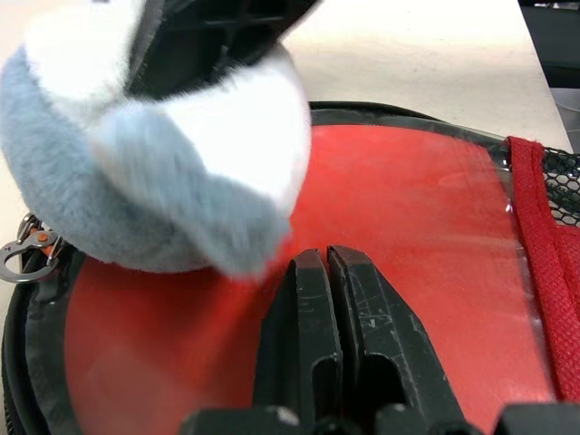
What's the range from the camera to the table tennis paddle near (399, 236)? 11.1 cm
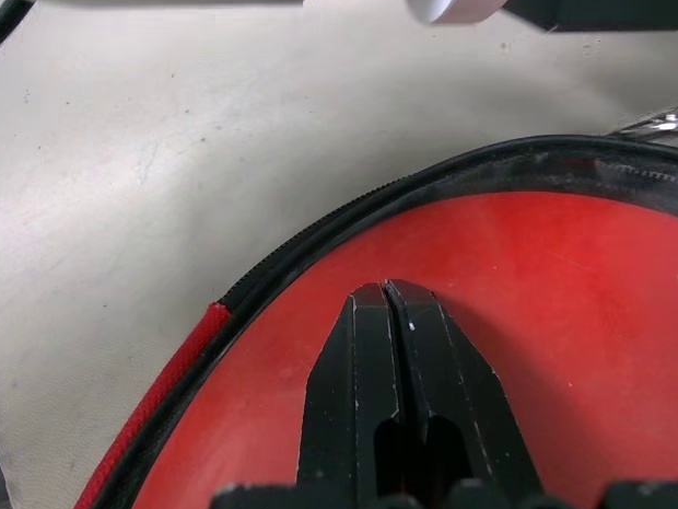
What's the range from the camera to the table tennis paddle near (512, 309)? 10.1 cm
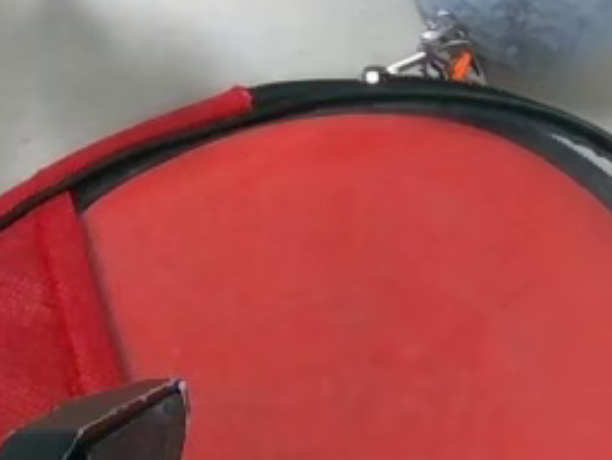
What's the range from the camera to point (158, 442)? 9.5 cm
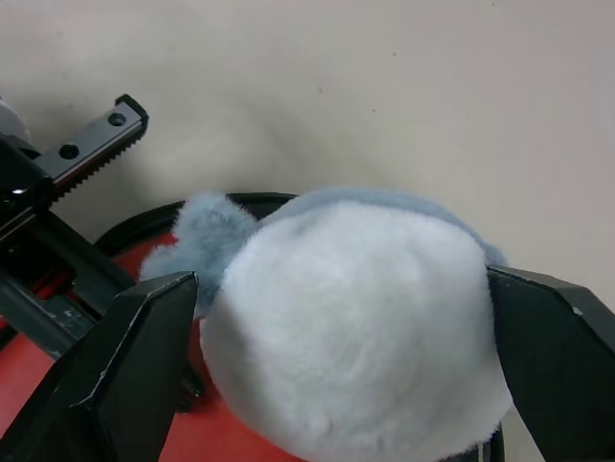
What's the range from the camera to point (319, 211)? 9.5 cm
